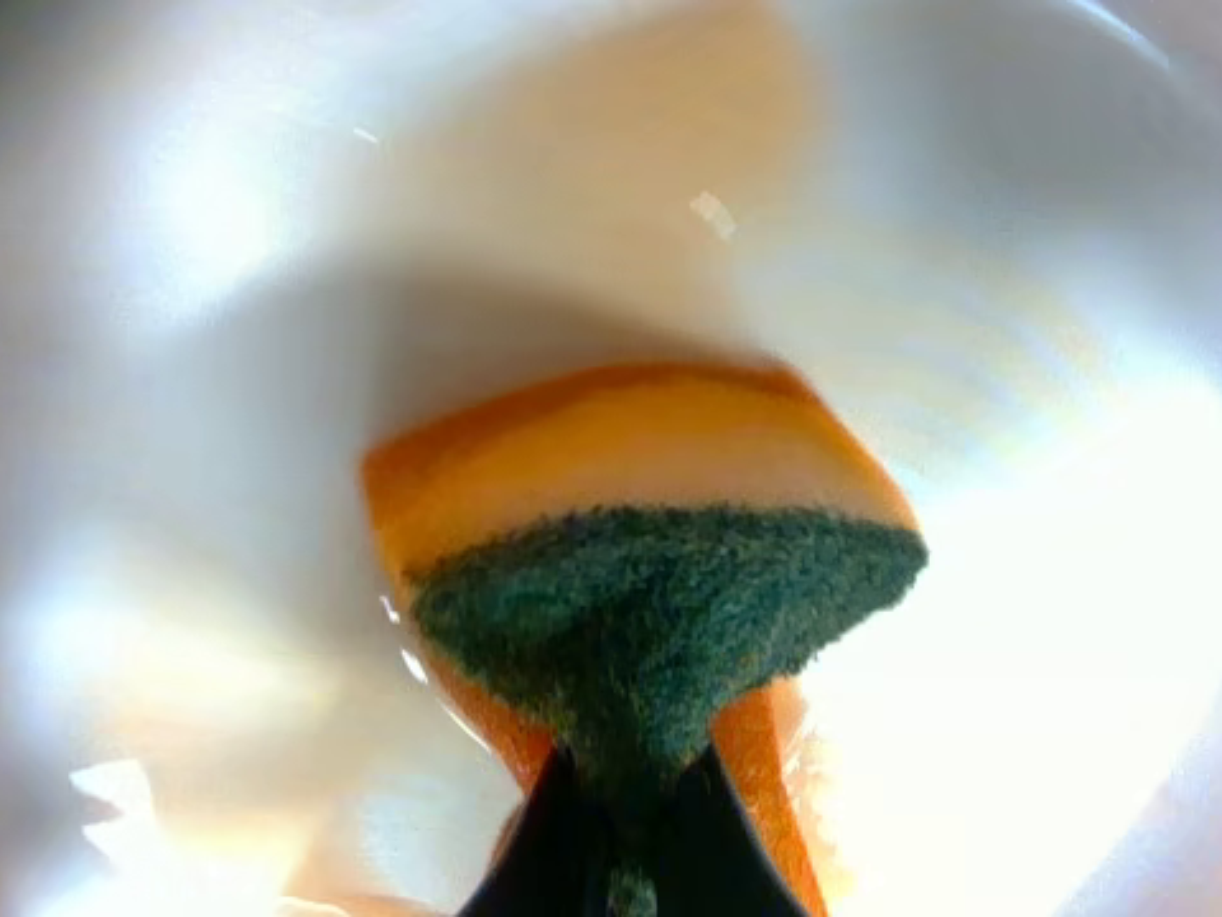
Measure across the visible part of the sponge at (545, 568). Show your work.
True size ≈ 5.1 cm
Opposite edges: (372, 518), (818, 647)
Apparent size = sqrt((818 - 372)^2 + (647 - 518)^2) = 464 px
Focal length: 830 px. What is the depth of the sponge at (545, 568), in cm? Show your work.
Depth = focal length * true size / apparent size = 830 * 5.1 / 464 = 9.1 cm
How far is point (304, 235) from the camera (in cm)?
7.7
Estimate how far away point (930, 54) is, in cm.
8.8
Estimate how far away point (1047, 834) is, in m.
0.139
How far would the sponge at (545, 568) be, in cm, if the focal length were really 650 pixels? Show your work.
Depth = focal length * true size / apparent size = 650 * 5.1 / 464 = 7.1 cm
